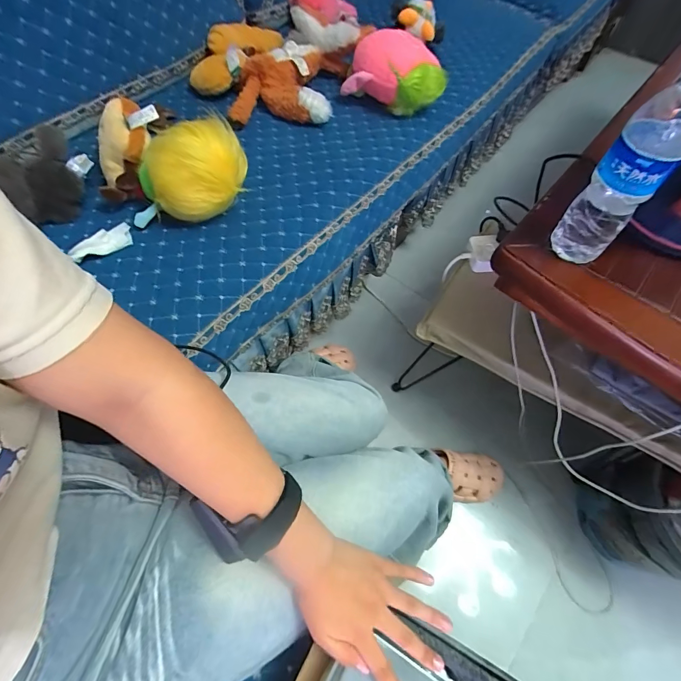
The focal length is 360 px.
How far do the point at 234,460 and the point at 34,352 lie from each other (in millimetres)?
135

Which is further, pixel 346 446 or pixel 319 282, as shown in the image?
pixel 319 282

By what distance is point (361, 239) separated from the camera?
762mm

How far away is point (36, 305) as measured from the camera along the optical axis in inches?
6.93

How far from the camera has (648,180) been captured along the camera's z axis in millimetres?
366

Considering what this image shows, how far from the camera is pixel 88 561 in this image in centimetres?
28.3

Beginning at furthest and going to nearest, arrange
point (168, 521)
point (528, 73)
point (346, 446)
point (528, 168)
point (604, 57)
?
point (604, 57) → point (528, 168) → point (528, 73) → point (346, 446) → point (168, 521)

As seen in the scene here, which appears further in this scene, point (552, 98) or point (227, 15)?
point (552, 98)

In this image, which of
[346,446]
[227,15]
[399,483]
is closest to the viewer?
[399,483]

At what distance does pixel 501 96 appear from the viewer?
0.996 meters

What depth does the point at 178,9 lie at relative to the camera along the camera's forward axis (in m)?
0.753

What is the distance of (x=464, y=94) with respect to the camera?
2.868 feet

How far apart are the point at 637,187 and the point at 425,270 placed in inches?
29.88

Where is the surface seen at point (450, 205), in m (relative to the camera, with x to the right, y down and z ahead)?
(0.394, -0.481, 1.302)

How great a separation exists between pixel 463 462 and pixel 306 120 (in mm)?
804

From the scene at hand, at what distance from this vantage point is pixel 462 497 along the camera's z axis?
804 millimetres

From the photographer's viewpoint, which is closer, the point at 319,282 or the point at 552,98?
the point at 319,282

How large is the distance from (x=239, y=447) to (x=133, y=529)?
0.522 feet

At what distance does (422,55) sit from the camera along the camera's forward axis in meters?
0.783

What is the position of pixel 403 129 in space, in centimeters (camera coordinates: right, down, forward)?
(13.7, -45.9, 79.2)

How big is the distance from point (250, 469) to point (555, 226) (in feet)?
1.600

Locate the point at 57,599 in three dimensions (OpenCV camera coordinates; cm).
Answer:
(-19.9, 18.3, 25.7)

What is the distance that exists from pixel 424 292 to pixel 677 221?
2.184ft
